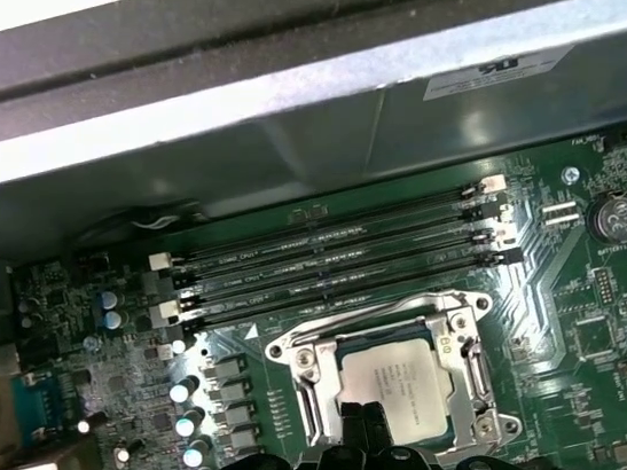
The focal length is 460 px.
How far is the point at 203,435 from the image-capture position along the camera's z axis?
20.4 centimetres

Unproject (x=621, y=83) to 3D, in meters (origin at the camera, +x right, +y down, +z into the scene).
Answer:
(0.092, -0.045, 0.131)

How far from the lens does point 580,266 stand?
197 mm

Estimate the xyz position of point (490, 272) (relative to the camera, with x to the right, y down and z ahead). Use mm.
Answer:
(78, 17, 199)

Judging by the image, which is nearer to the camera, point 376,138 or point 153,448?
point 376,138

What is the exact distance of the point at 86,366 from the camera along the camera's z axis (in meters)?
0.210

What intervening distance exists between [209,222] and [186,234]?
12 mm

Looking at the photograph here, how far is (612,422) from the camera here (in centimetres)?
19.3

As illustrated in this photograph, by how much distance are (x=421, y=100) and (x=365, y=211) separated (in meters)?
0.100

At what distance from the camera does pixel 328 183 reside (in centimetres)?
19.3

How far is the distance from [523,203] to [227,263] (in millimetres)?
135

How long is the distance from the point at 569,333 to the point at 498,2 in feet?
0.596

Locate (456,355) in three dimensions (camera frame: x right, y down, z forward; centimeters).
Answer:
(6.2, 5.2, 19.2)

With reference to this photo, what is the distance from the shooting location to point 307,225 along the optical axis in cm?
20.4

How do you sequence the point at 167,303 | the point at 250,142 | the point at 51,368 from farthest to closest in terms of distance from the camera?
the point at 51,368 > the point at 167,303 > the point at 250,142

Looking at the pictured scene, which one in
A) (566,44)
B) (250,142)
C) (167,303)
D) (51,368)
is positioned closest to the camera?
(566,44)

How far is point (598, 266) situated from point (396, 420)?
0.370 feet

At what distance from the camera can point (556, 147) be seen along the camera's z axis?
0.200m

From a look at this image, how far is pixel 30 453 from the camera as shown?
19.4cm

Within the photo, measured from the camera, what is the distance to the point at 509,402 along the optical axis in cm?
19.6

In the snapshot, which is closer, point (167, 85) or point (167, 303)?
point (167, 85)

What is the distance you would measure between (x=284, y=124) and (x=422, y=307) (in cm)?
12.0

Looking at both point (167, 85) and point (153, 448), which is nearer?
point (167, 85)
